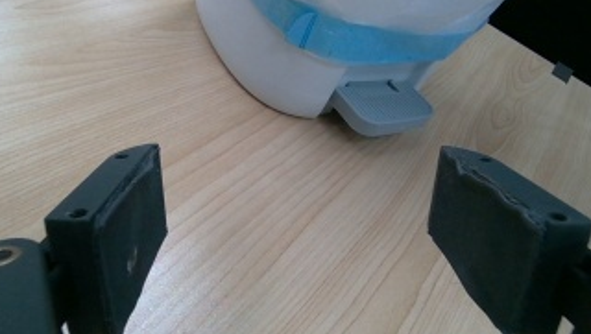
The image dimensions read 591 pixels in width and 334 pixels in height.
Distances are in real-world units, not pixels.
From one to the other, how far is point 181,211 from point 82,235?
13.0 cm

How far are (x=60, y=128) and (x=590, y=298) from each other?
0.225 meters

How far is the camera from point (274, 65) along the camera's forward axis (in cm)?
24.8

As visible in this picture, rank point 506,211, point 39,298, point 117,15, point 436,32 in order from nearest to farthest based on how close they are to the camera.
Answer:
1. point 39,298
2. point 506,211
3. point 436,32
4. point 117,15

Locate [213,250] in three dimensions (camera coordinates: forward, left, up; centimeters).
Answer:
(18.9, 4.0, -4.0)

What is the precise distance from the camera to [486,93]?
1.298 feet

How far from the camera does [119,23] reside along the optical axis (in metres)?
0.279

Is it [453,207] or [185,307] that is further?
[185,307]

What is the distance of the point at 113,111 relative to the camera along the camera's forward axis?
0.225 metres

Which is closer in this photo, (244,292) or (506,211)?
(506,211)

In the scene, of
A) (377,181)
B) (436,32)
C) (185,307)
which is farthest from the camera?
(377,181)

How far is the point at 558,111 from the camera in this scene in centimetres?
42.2

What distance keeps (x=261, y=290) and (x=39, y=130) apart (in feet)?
0.460

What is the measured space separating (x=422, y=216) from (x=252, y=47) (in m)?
0.149

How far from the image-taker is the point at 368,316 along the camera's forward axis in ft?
0.634

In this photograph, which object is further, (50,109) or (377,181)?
(377,181)

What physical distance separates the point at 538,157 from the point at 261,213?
262 millimetres

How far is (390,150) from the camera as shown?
0.286 meters

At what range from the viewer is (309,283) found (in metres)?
0.195

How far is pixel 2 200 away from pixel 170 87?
0.386ft

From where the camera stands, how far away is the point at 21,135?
0.194 metres

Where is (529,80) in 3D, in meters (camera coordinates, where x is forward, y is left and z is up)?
(0.449, -0.252, 0.094)

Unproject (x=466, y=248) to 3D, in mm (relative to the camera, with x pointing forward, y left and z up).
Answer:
(98, -41, -20)
